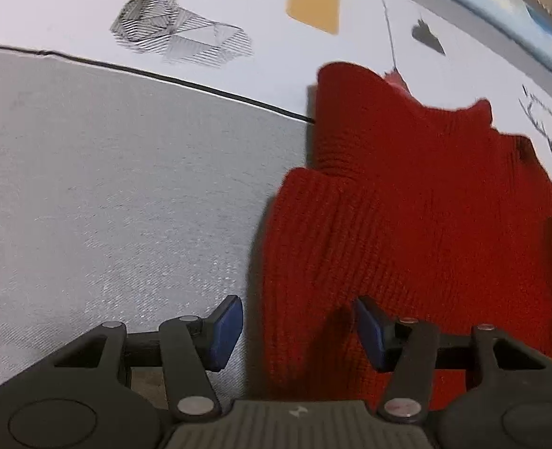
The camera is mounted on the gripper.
please estimate depth for the grey bed cover near (99, 185)

196 mm from the camera.

depth from camera for the spot at pixel (197, 255)

Estimated at 204 mm.

Between the spot at pixel (25, 240) and the spot at pixel (362, 82), which is nearer the lens?

The spot at pixel (25, 240), it seems.

What is the depth separation between the spot at pixel (439, 222) and the spot at pixel (467, 123), the farther of the two?

by 54 mm

Depth check: is the spot at pixel (476, 192) in front of the spot at pixel (176, 190) from the camera's point of view?

No.

